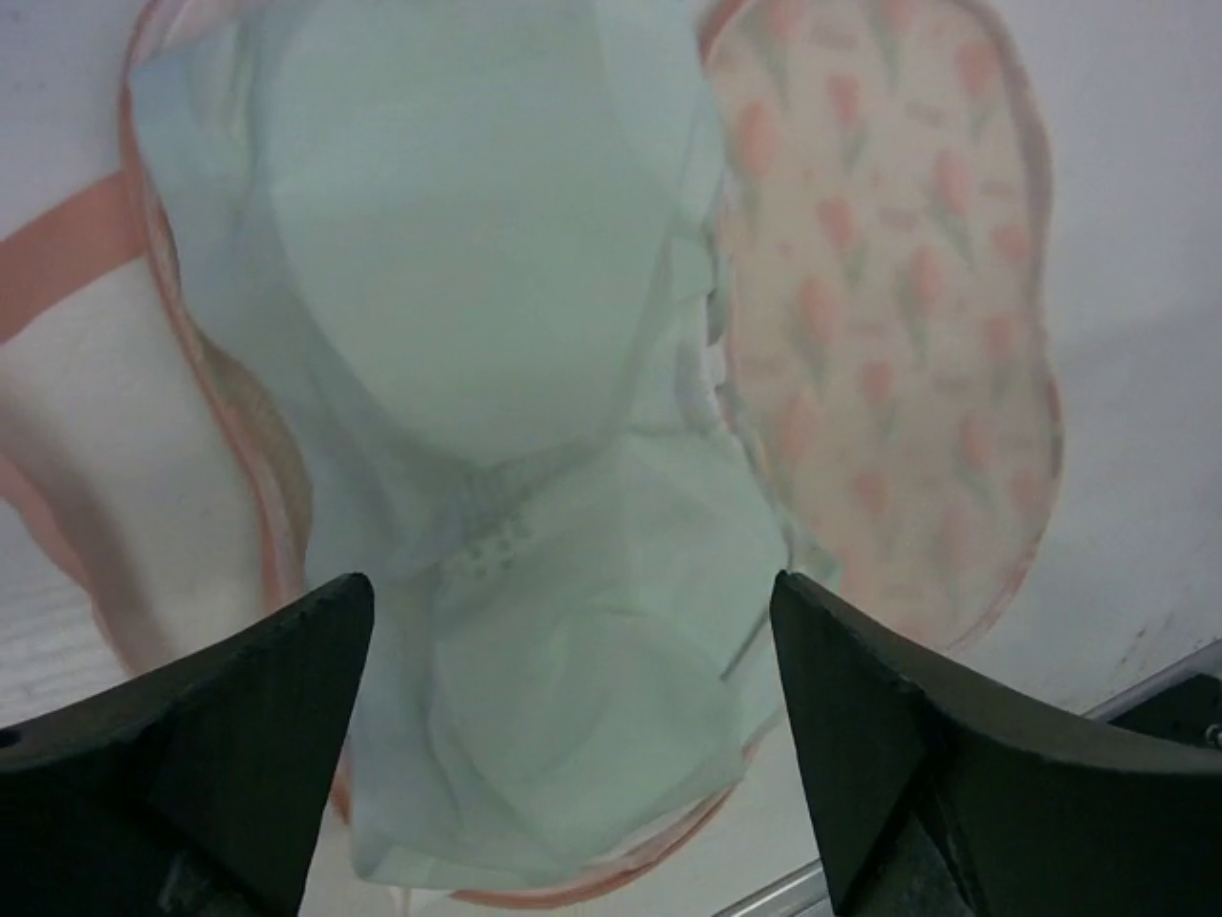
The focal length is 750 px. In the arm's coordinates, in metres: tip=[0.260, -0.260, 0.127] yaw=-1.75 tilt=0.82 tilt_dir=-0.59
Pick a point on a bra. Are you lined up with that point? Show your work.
Bra: at (497, 383)
Spot straight below the gripper: (494, 524)
Gap right in the image ≈ 0.001 m
Gap up in the image ≈ 0.041 m
Image right, in the arm's axes = (cos(yaw), sin(yaw)) = (cos(-1.75), sin(-1.75)) = (-0.178, -0.984)
Image up, in the arm's axes = (-sin(yaw), cos(yaw)) = (0.984, -0.178)
Move = gap right × image right + gap up × image up = 0.001 × (-0.178, -0.984) + 0.041 × (0.984, -0.178) = (0.040, -0.008) m
New position = tip + move = (0.260, -0.260) + (0.040, -0.008) = (0.300, -0.268) m
Length of the move = √(0.040² + (-0.008)²) = 0.041 m
Lined up (within 0.02 m)? 0.041 ≥ 0.02, so no
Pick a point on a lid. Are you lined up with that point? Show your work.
Lid: at (879, 325)
Spot straight below the gripper: (494, 524)
Gap right in the image ≈ 0.182 m
Gap up in the image ≈ 0.066 m
Image right, in the arm's axes = (cos(yaw), sin(yaw)) = (cos(-1.75), sin(-1.75)) = (-0.178, -0.984)
Image up, in the arm's axes = (-sin(yaw), cos(yaw)) = (0.984, -0.178)
Move = gap right × image right + gap up × image up = 0.182 × (-0.178, -0.984) + 0.066 × (0.984, -0.178) = (0.033, -0.191) m
New position = tip + move = (0.260, -0.260) + (0.033, -0.191) = (0.293, -0.451) m
Length of the move = √(0.033² + (-0.191)²) = 0.194 m
Lined up (within 0.02 m)? 0.194 ≥ 0.02, so no
